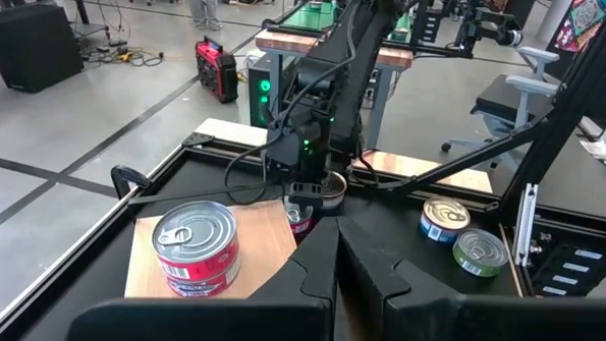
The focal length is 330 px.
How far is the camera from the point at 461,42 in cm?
160.3

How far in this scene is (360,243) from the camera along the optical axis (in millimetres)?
83

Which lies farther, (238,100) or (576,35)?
(576,35)

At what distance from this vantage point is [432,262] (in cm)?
59.3

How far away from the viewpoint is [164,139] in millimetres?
2516

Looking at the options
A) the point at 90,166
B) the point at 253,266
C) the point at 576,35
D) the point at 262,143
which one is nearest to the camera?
the point at 253,266

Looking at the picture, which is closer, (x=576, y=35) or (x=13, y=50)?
(x=13, y=50)

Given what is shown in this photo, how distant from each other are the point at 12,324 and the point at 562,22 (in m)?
5.01

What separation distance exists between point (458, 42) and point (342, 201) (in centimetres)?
133.7

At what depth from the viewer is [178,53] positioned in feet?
12.94

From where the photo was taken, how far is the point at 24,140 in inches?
94.56

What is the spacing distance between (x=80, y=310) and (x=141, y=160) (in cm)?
199.5

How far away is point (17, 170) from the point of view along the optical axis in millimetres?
2134

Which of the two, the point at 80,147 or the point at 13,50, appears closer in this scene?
the point at 80,147

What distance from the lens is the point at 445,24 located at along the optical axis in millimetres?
1822

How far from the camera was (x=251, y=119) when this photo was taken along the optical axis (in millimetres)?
2615

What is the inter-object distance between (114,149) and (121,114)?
21.57 inches

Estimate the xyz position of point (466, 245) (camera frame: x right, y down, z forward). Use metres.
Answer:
(0.298, 0.137, 0.588)

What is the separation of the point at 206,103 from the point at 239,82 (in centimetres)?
37.0

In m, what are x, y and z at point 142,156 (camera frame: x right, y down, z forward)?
(-1.132, -0.099, 2.333)

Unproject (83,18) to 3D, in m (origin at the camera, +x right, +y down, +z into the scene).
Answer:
(-2.756, -1.900, 4.167)

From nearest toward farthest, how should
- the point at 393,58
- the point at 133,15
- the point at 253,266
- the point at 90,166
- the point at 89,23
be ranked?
1. the point at 253,266
2. the point at 393,58
3. the point at 90,166
4. the point at 89,23
5. the point at 133,15

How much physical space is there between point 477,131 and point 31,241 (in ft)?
10.35
